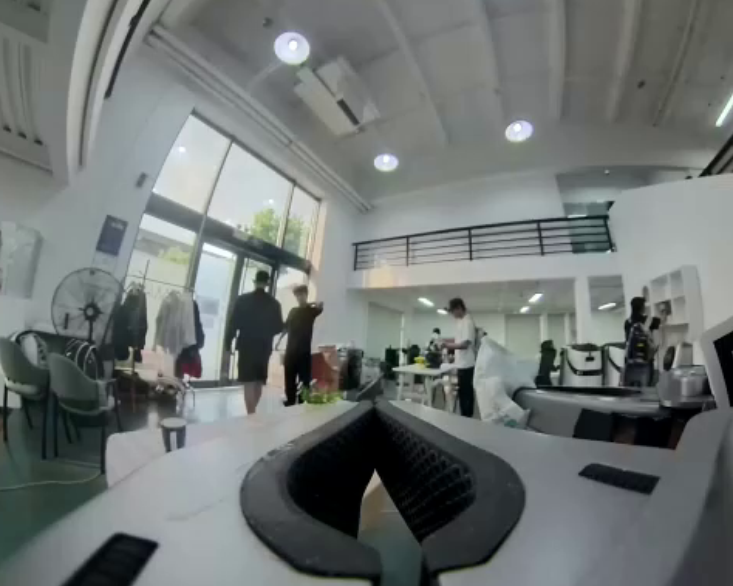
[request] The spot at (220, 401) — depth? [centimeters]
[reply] About 291.1 centimeters from the camera.
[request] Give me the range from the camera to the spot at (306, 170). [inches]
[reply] Somewhere near 192.8 inches.
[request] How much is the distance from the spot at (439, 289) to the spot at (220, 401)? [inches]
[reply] About 191.2 inches, straight-line.
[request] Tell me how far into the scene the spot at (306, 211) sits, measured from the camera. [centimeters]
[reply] Depth: 546.4 centimeters.
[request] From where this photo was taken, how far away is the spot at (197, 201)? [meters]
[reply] About 3.226 meters.
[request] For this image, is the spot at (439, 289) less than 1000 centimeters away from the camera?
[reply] Yes.
